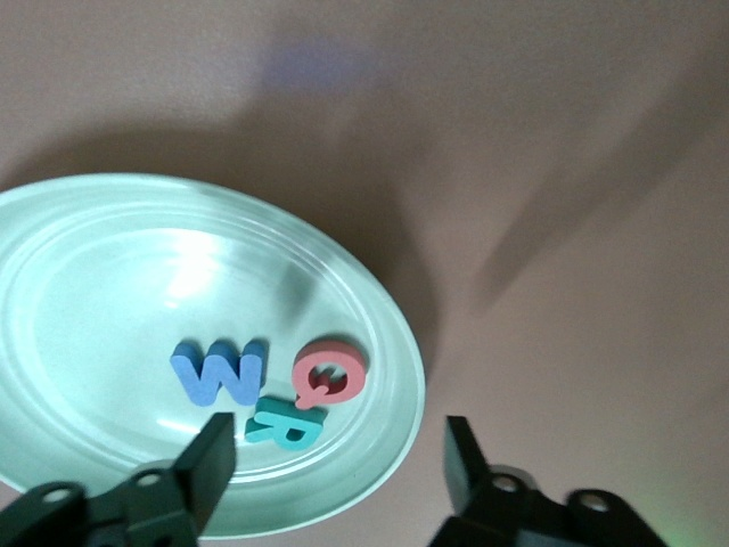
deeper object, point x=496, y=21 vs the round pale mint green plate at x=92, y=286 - the round pale mint green plate at x=92, y=286
